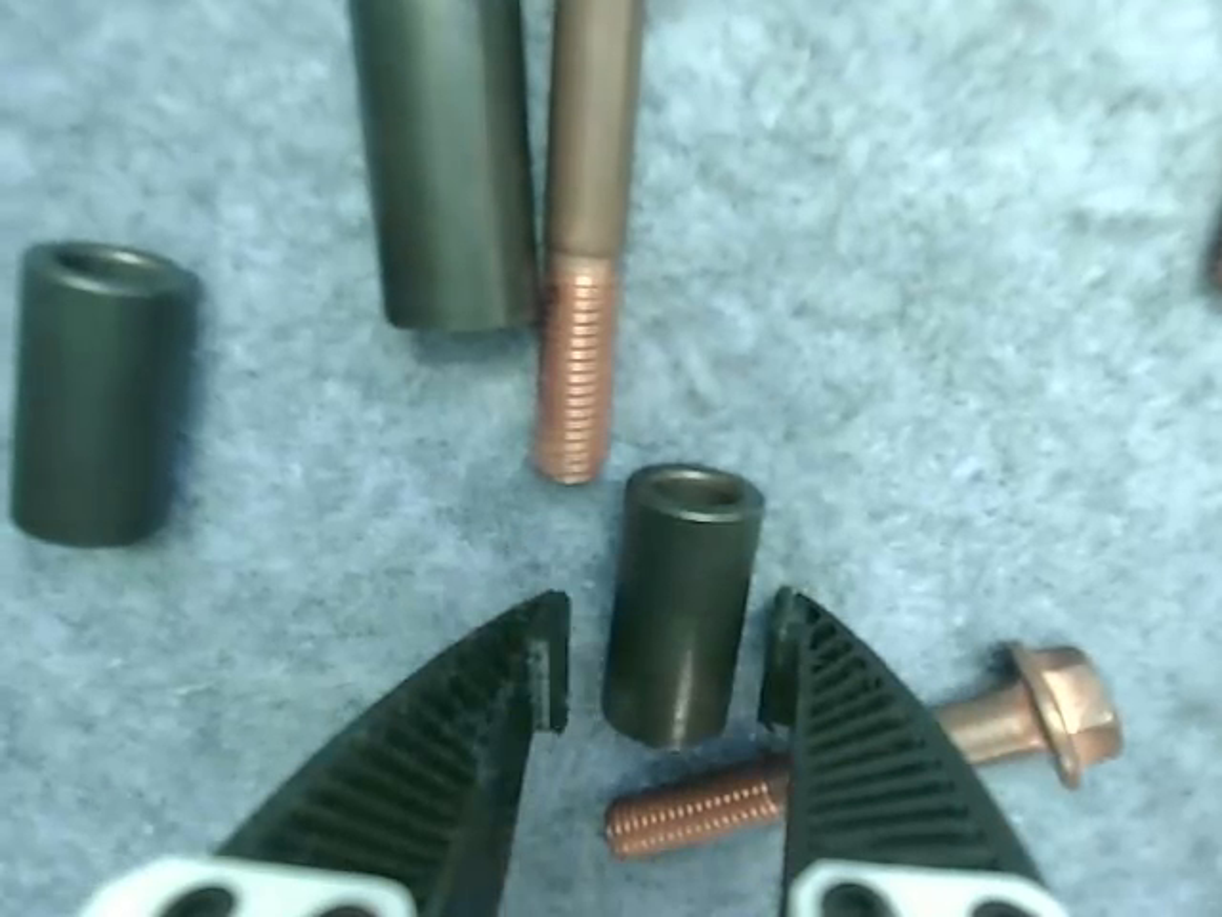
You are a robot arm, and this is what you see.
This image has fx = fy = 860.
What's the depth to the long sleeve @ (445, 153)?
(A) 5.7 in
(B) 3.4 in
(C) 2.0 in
B
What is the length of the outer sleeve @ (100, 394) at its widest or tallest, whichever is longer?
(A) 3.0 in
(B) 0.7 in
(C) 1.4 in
C
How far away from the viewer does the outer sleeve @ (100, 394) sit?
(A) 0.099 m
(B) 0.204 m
A
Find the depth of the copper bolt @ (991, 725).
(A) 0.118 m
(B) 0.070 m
A
